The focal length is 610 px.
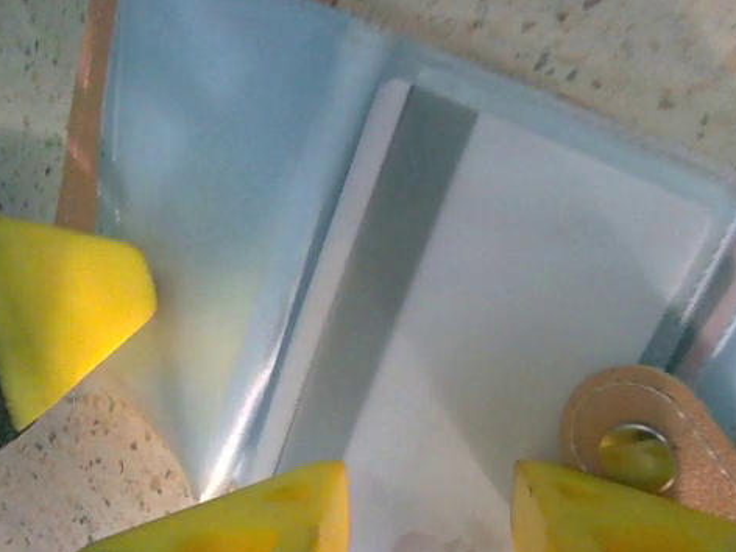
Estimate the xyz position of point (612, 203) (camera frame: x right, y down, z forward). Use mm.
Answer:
(34, -10, 82)

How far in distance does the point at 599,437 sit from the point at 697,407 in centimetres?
1.4

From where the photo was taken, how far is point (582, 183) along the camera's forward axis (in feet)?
0.276

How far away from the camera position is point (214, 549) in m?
0.073

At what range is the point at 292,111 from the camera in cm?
11.1

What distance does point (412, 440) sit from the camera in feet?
0.340

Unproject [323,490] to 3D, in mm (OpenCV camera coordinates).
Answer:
(-6, 28, 80)

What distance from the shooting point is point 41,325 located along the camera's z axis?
0.103 m

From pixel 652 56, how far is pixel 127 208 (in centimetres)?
11.0

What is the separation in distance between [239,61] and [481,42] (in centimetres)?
4.6

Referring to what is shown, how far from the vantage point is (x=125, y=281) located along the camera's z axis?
123 millimetres

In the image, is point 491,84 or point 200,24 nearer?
point 491,84

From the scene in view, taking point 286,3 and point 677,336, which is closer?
point 677,336

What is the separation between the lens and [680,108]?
86 mm

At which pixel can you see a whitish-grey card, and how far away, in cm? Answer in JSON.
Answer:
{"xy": [544, 292], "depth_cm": 8.9}

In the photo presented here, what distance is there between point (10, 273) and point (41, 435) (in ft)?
0.320

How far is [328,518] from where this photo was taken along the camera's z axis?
0.255 feet

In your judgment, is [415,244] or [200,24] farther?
[200,24]
